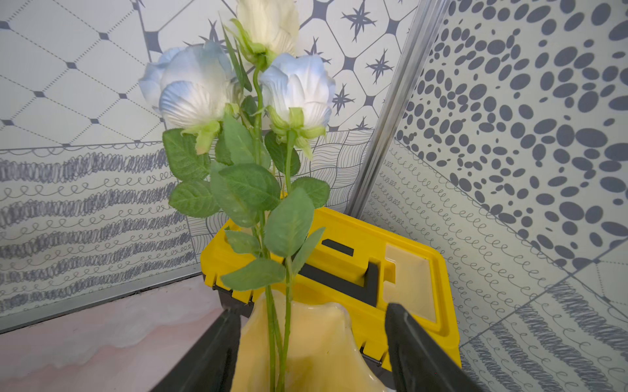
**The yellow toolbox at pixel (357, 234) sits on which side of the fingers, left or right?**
right

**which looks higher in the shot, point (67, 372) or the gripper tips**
the gripper tips

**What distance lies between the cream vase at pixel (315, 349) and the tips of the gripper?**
173 mm

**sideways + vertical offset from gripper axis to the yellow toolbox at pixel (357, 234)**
right by 72 mm; down by 129 mm

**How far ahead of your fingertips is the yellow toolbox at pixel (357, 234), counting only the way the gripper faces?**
228 mm

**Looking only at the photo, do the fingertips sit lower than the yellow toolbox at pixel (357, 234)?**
yes

